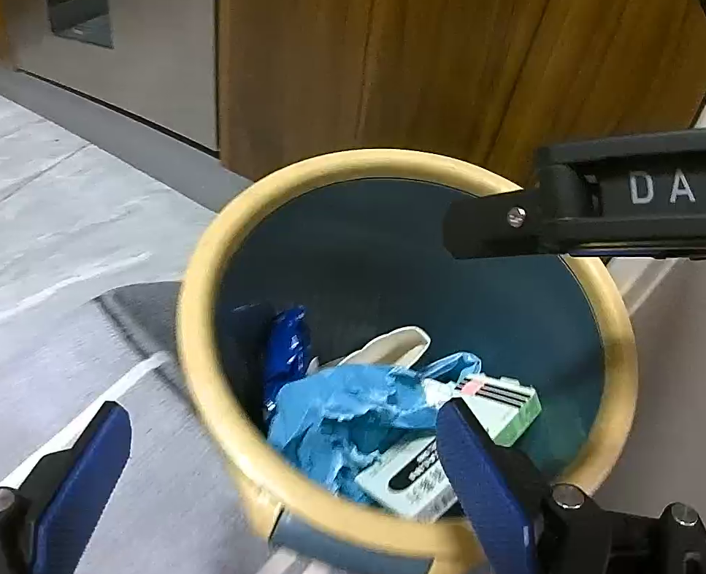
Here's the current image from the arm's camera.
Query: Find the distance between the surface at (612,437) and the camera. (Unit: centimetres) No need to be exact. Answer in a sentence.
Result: The surface at (612,437) sits 19cm from the camera.
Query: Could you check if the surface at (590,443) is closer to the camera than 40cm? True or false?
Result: true
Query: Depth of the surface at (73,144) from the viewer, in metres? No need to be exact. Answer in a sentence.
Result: The camera sees the surface at (73,144) at a depth of 0.69m.
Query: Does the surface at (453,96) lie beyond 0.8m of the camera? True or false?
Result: false
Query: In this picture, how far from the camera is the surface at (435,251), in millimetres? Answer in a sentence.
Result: The depth of the surface at (435,251) is 359mm.
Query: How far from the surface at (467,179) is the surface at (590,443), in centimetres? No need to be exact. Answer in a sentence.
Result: The segment joining the surface at (590,443) and the surface at (467,179) has a length of 20cm.
